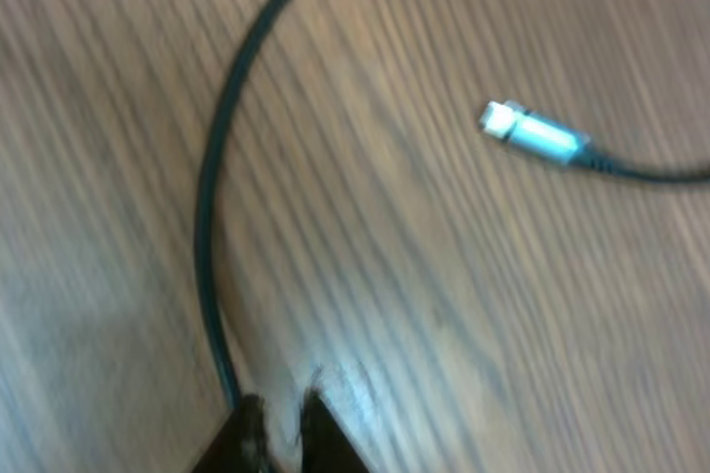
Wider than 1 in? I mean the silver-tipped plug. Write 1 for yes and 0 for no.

0

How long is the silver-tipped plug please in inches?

1.3 in

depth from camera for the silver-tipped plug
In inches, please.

5.9 in

